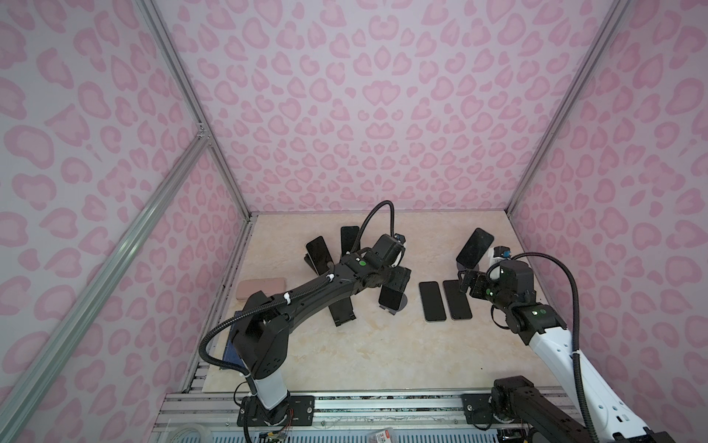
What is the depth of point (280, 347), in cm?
46.3
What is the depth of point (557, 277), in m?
1.010
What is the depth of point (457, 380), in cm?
81.0
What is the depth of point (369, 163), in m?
1.078
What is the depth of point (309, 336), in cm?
88.3
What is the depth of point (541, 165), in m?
1.054
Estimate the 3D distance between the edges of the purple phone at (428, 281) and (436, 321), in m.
0.140
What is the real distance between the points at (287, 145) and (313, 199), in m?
0.266
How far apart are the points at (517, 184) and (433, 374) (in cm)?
84.1
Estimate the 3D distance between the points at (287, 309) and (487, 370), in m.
0.666
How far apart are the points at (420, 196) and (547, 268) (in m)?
0.562
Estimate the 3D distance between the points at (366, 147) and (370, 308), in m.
0.586
